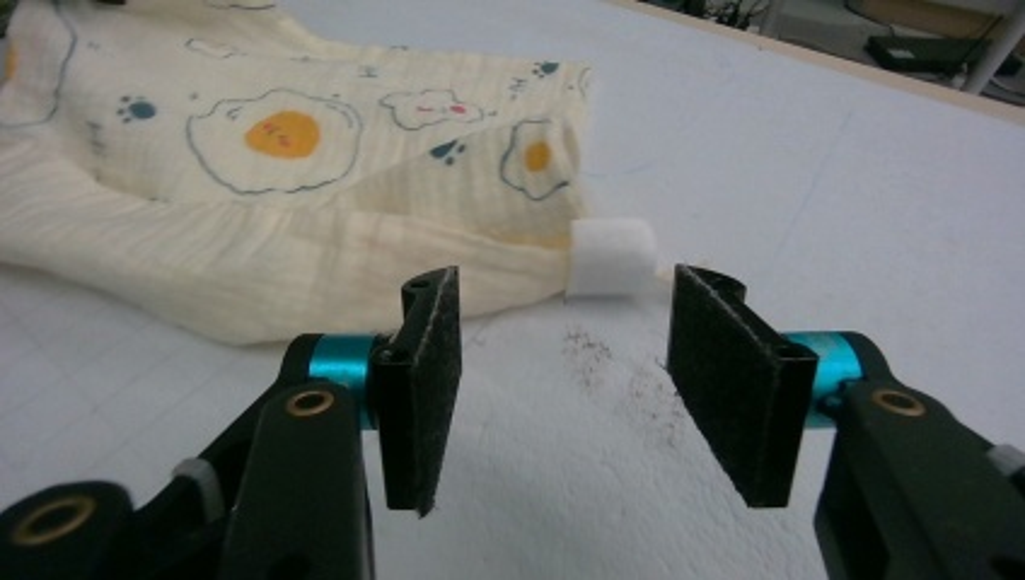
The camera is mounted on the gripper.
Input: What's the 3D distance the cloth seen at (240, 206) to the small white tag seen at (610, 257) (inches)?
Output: 5.5
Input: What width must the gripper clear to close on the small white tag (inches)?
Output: 1.2
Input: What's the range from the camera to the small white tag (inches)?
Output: 7.4
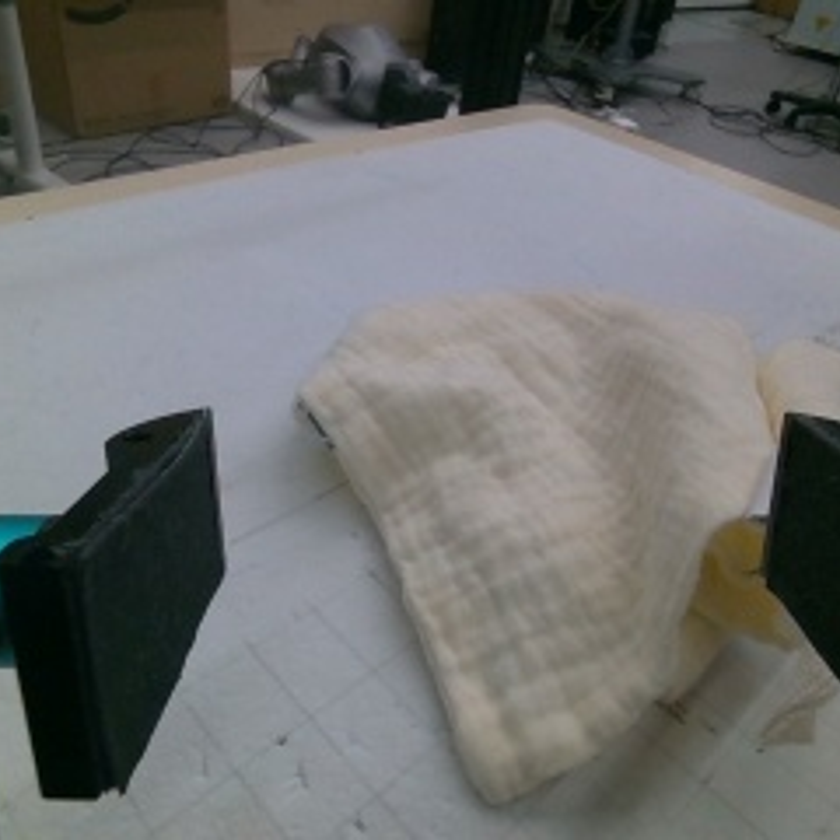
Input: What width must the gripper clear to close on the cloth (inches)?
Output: 4.0
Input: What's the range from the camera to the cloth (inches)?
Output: 8.0
